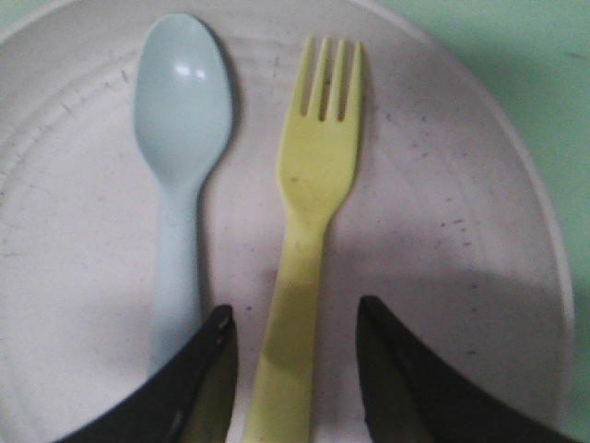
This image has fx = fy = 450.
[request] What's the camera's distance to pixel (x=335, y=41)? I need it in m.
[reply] I'd estimate 0.148m.
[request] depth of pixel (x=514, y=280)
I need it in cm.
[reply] Close to 13.6cm.
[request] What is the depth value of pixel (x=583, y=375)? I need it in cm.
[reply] I'd estimate 14.8cm.
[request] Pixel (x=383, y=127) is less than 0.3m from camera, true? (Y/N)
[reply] Y
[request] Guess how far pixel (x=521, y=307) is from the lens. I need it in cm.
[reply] Approximately 13.4cm.
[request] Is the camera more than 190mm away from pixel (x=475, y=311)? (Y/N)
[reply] N
